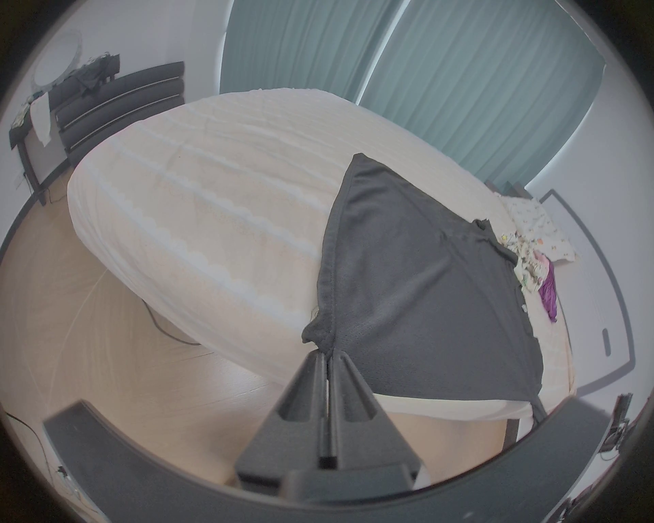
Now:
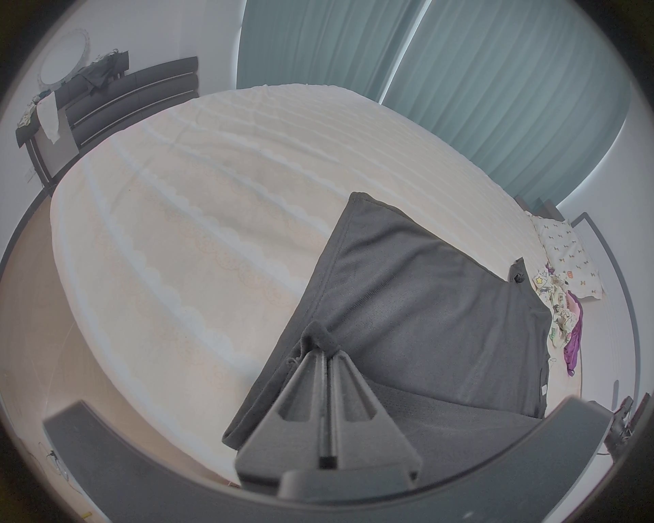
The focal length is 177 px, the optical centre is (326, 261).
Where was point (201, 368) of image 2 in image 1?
[272, 252]
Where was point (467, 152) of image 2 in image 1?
[438, 144]
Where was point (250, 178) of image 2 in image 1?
[278, 154]
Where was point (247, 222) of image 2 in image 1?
[286, 177]
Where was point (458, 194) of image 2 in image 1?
[427, 173]
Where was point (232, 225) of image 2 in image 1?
[276, 178]
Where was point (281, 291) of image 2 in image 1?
[318, 212]
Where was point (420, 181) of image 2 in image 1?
[395, 163]
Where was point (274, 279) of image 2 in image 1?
[312, 206]
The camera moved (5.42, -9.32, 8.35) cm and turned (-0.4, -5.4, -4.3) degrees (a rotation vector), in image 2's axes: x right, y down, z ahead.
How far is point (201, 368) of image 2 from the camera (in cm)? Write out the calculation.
Same point in image 1: (272, 252)
Lens distortion: too large to triangulate
Estimated depth: about 10.0 cm
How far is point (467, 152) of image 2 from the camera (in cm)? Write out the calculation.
Same point in image 1: (438, 144)
Lens distortion: too large to triangulate
Estimated depth: about 102.1 cm
